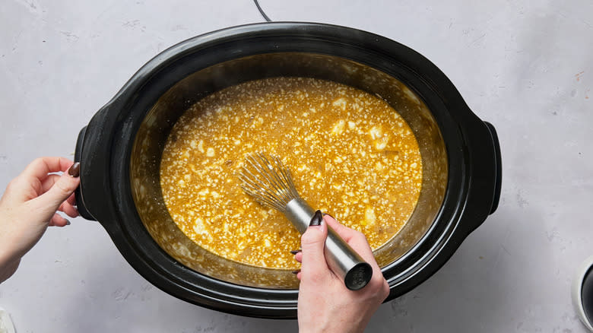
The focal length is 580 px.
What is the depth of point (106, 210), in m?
0.524
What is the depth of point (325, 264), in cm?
46.8
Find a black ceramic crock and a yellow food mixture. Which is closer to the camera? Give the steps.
Black ceramic crock: at (278, 41), depth ≈ 53.8 cm
Yellow food mixture: at (309, 144), depth ≈ 61.3 cm
Compare the depths: 53.8 < 61.3
Answer: black ceramic crock
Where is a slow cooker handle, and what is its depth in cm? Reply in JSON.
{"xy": [481, 174], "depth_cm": 53.4}
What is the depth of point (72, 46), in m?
0.641
